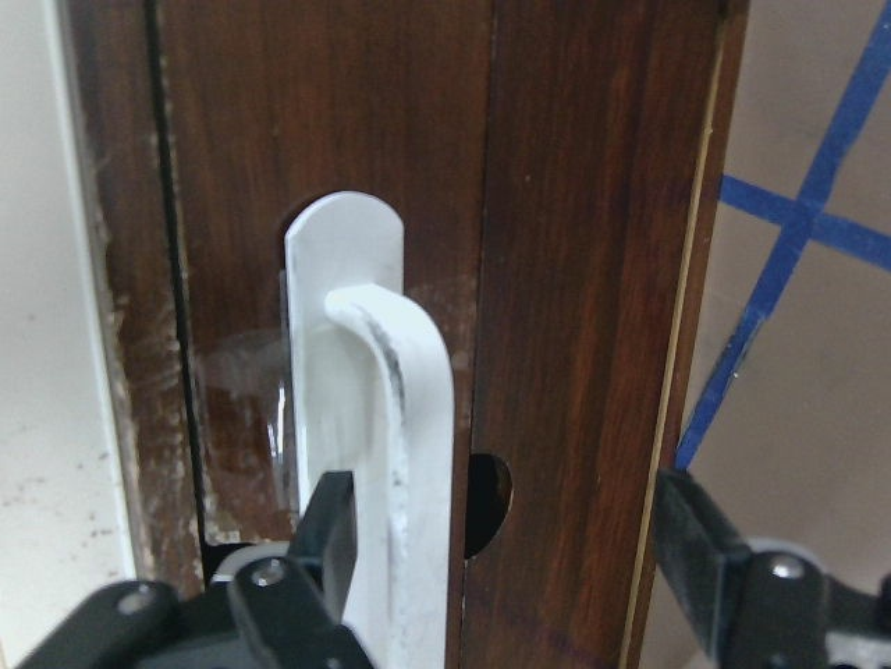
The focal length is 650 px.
Query: What horizontal-and-vertical displacement aligns the gripper with the long white bar handle?
1: left 24 millimetres and down 30 millimetres
2: left 24 millimetres and up 30 millimetres
3: right 24 millimetres and up 30 millimetres
4: right 24 millimetres and down 30 millimetres
Result: 2
